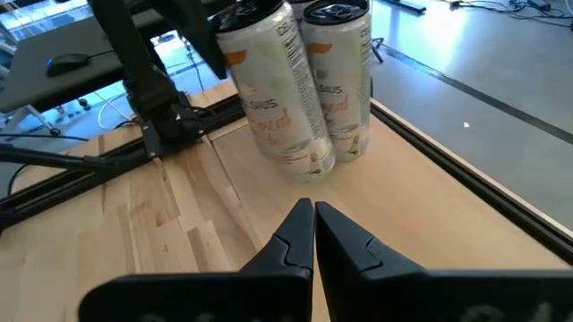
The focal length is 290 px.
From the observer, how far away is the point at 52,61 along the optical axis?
0.85 metres

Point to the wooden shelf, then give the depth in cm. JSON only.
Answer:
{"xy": [430, 206], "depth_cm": 27.0}

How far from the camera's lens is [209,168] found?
1.871ft

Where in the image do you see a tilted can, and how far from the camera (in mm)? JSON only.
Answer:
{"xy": [273, 85], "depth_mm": 204}

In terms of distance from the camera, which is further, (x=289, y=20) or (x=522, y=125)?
(x=522, y=125)

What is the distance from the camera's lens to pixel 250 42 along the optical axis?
183 mm

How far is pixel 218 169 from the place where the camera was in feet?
1.85

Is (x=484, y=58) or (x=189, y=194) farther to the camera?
(x=484, y=58)

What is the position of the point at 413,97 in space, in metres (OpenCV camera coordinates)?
(0.817, -0.425, 1.956)

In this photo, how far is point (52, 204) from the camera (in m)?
0.57

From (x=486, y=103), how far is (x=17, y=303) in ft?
7.18

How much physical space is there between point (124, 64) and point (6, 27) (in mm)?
2883

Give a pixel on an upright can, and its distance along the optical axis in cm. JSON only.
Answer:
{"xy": [340, 81], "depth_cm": 24.7}

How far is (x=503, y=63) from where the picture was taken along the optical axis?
202.7cm

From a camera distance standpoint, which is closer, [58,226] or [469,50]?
[58,226]

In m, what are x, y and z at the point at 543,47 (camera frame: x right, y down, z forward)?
(1.810, -0.813, 2.068)

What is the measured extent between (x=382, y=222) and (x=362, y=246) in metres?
0.21

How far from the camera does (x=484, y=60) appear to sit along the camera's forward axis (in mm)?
2101

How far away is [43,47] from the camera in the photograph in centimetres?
103.8

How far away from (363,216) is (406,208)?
4.0 centimetres
